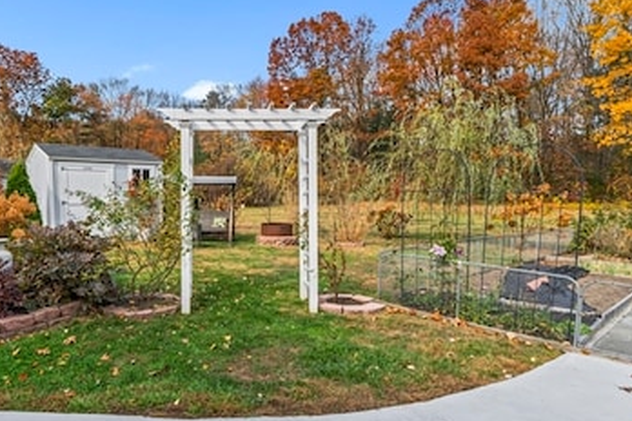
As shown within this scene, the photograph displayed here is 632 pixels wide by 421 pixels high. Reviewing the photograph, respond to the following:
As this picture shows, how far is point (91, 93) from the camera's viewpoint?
22.8 metres

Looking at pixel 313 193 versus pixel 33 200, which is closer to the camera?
pixel 313 193

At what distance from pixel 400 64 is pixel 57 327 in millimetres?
18294

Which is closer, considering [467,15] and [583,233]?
[583,233]

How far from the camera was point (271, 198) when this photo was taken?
14.0 m

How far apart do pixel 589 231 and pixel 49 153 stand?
43.1 ft

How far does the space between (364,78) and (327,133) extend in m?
11.7

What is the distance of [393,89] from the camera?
20.3 metres

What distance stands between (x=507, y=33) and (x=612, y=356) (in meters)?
17.0

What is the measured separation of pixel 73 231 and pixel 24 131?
19.1m

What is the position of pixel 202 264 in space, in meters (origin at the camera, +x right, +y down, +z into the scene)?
(-2.08, 0.96, 8.68)

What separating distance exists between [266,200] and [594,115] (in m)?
12.1

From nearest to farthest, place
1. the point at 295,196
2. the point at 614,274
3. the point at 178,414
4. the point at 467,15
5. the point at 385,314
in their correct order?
1. the point at 178,414
2. the point at 385,314
3. the point at 614,274
4. the point at 295,196
5. the point at 467,15

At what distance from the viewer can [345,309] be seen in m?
5.62

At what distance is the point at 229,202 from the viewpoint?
38.6 ft

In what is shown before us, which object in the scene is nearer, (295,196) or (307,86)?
(295,196)

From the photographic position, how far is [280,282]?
728 centimetres

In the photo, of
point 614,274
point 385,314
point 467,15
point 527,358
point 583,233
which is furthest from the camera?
point 467,15

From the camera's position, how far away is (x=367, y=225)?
39.0 feet

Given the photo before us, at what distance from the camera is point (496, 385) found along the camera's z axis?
3761 millimetres

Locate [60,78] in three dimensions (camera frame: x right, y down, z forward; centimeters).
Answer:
(-1176, -603, 2148)

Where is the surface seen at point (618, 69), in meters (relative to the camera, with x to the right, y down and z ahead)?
(8.43, -3.99, 15.56)

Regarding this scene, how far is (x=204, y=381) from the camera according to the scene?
3.44 metres
